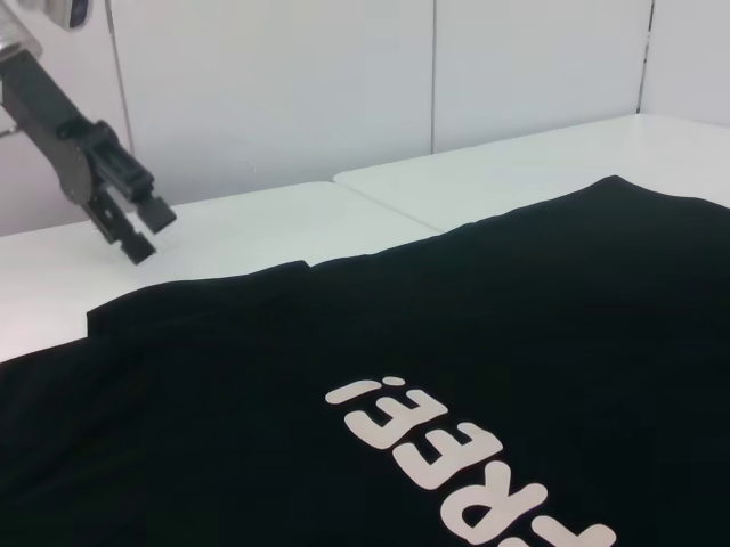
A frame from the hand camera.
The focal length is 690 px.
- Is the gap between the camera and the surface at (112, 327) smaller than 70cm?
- yes
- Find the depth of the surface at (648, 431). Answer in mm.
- approx. 375mm
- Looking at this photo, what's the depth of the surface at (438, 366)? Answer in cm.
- approx. 44.2cm
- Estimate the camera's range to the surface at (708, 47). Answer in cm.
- approx. 102.4cm
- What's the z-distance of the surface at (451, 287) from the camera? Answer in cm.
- approx. 55.3cm
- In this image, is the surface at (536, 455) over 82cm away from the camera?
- no
